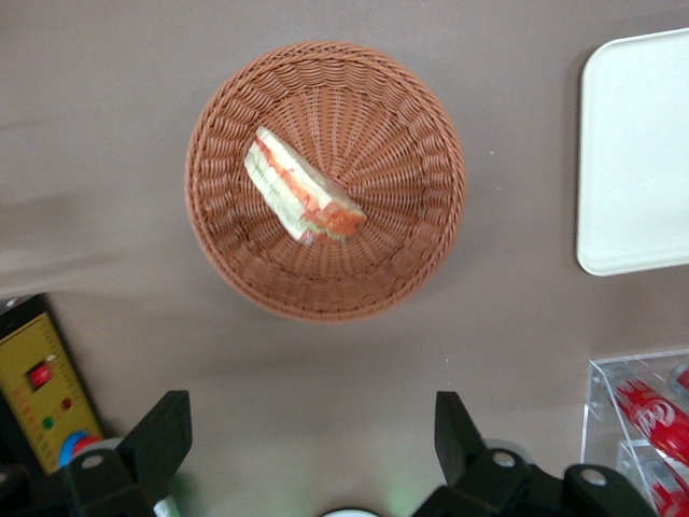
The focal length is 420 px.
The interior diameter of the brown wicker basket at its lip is 27 centimeters.
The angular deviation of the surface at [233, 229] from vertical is 36°.
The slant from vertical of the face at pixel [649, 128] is 90°.
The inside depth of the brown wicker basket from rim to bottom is 4 centimeters.
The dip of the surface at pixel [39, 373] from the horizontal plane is 89°.
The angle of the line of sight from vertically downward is 18°.
